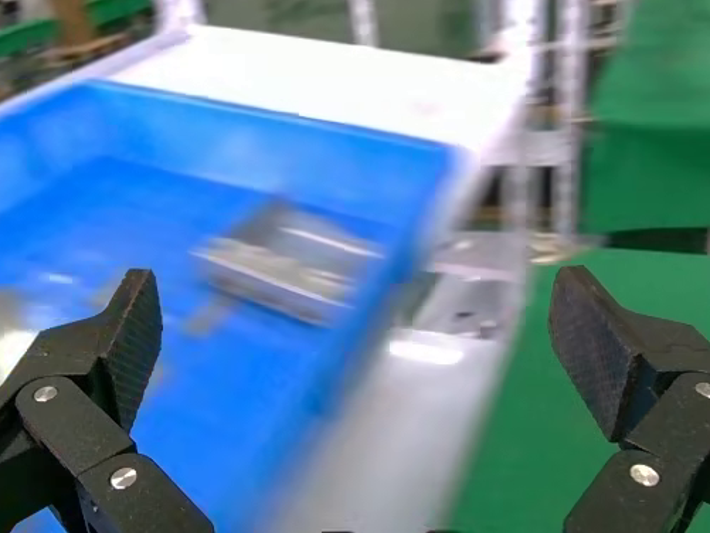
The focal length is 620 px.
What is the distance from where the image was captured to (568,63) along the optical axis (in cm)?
133.7

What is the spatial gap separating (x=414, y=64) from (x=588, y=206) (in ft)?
2.807

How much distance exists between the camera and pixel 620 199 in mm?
1393

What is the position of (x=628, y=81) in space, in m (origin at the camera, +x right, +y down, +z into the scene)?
(0.643, -0.439, 1.487)

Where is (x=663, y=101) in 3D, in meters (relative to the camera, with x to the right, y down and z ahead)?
(0.668, -0.360, 1.372)

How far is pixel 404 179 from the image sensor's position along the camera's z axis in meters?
0.403

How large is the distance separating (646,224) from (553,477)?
0.986 m

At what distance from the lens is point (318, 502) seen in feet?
2.456

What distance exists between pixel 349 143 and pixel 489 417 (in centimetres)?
37.2

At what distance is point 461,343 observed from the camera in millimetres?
963

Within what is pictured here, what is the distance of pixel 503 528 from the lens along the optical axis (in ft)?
1.795

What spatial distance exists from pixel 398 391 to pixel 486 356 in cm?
14.6

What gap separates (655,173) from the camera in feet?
4.423

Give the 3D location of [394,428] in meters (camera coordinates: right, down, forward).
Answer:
(0.051, 0.218, 0.842)

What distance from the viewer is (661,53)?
1629 millimetres

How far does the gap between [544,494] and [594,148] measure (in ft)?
3.152

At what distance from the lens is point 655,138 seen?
1.310m
